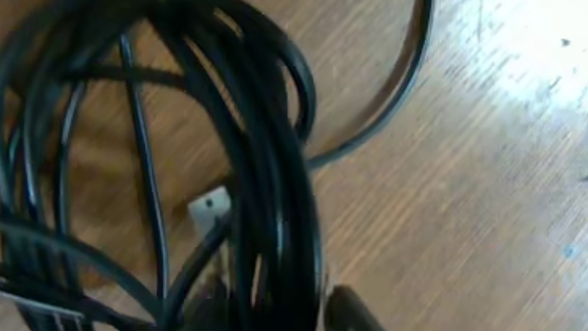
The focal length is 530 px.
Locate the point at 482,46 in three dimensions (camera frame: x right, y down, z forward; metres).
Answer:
(0.063, -0.040, 0.175)

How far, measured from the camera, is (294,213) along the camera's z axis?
97 millimetres

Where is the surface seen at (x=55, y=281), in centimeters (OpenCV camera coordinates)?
(-6.6, 3.2, 14.7)

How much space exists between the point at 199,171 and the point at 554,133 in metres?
0.126

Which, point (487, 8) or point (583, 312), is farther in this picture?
point (583, 312)

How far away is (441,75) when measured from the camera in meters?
0.173

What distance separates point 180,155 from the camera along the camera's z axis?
6.21 inches

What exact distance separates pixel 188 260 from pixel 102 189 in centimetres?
3.3

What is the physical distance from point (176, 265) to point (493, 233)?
0.109 metres

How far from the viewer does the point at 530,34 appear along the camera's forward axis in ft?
0.586

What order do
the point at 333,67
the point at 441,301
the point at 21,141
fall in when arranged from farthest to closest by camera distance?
the point at 441,301
the point at 333,67
the point at 21,141

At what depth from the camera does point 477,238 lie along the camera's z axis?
18.7 cm

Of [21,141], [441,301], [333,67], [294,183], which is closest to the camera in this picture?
[294,183]

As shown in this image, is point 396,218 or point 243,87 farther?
point 396,218

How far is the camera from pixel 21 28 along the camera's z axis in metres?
0.137

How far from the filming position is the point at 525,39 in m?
0.178

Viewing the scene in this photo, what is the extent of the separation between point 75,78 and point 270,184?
0.247 ft

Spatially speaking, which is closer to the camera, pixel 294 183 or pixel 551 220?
pixel 294 183

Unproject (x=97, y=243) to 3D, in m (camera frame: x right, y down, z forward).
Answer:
(-0.058, 0.023, 0.156)

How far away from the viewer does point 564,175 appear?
191 mm

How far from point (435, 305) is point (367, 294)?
26mm

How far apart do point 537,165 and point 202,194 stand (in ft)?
0.387

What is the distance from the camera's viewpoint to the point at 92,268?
0.495ft
